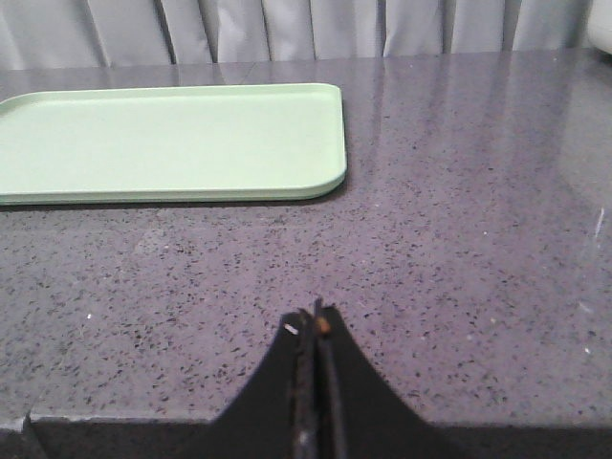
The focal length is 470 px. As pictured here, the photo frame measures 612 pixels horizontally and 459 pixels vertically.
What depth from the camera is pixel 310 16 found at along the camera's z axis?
27.35 inches

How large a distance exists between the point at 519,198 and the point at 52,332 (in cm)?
28.3

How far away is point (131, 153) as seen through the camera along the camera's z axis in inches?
15.97

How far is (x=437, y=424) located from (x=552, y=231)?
0.512 ft

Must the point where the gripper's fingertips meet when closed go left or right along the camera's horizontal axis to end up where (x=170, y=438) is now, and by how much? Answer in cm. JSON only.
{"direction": "left", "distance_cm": 5.3}

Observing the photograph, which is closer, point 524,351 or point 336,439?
point 336,439

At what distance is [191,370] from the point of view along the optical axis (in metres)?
0.198

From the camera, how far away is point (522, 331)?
208 mm

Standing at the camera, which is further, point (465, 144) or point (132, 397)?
point (465, 144)

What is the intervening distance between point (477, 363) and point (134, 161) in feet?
1.010

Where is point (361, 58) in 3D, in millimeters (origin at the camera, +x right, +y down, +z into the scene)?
(89, -240, 711)

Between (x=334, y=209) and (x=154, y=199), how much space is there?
12.3cm

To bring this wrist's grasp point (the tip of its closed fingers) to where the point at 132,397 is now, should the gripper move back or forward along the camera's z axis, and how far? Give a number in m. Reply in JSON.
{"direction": "forward", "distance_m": 0.071}

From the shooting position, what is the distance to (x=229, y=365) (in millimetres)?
199

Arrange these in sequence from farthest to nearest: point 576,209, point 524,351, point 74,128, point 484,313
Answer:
1. point 74,128
2. point 576,209
3. point 484,313
4. point 524,351

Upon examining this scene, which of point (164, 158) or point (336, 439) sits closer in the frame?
point (336, 439)

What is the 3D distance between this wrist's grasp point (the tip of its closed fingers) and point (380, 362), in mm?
90

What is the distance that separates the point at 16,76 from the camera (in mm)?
718

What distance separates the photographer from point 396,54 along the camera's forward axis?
711 mm

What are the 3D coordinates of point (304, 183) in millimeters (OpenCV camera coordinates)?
(1, -26, 341)

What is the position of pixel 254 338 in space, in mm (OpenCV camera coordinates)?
(-22, 54, 212)

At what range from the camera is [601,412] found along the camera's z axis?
171mm

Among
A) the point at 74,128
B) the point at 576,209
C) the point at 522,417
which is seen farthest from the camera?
the point at 74,128

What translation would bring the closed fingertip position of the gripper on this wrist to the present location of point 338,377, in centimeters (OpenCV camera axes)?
(0.3, -0.4, -3.4)

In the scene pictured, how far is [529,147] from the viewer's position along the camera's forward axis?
0.384 m

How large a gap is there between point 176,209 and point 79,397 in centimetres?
15.3

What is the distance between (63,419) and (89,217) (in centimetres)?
16.5
